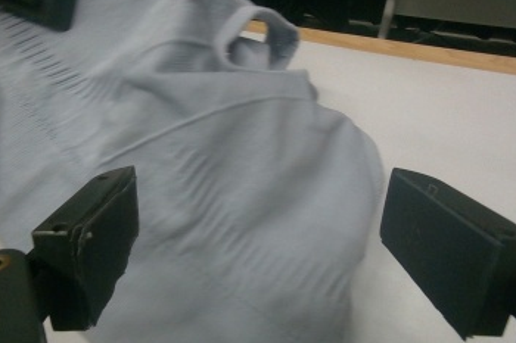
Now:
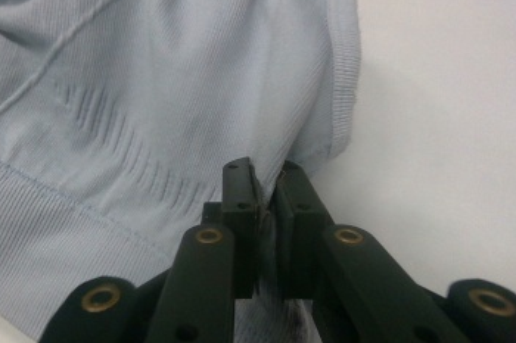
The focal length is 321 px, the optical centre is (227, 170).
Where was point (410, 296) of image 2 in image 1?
on the gripper
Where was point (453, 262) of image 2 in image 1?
out of view
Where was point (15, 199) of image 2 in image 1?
hidden
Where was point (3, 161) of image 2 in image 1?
hidden
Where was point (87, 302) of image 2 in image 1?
on the gripper
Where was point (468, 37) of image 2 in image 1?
[423, 156]
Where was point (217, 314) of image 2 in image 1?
on the gripper
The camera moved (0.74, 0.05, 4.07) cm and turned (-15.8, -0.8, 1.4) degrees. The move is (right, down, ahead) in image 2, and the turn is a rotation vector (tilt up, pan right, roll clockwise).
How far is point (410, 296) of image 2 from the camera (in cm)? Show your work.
Same point in image 1: it moves with the camera, so can't triangulate
Depth ≈ 5.3 cm
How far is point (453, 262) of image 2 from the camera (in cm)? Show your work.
Same point in image 1: out of view, so can't triangulate
Depth ≈ 13.9 cm
